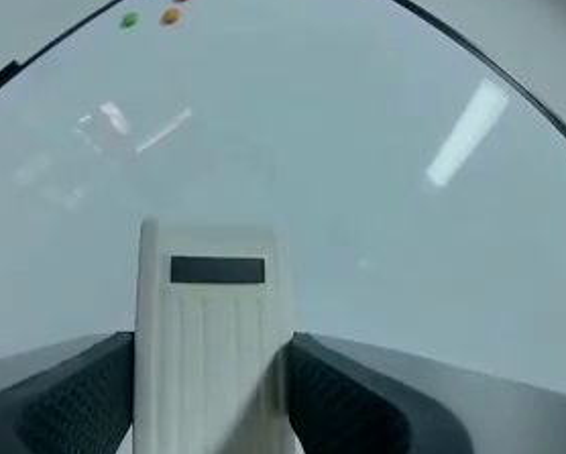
How much is the distance from pixel (133, 239) to the board located at (369, 131)?
Answer: I get 284 mm.
I'm wondering how far the eraser located at (212, 373) is from pixel (62, 235).
Answer: Roughly 323 mm.
Identify whichever of pixel (322, 310) and the board located at (369, 131) lies farther from the camera.
Answer: That's the board located at (369, 131).
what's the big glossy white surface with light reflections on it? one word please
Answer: whiteboard
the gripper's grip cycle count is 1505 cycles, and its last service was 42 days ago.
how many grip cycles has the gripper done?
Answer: 1505 cycles
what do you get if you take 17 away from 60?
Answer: 43
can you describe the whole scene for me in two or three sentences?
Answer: a gripper with dark textured fingers is holding a white ridged block with a dark rectangle near its top. behind it is a big glossy whiteboard with a dark edge, reflecting some bright lights. a few small colorful round things, including a green one and an orange one, are near the top.
At what distance from the camera does the eraser located at (212, 373) appear?
Answer: Around 90 mm.
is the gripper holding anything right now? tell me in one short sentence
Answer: it's holding a white ridged block with a dark rectangle on it, which looks like an eraser.
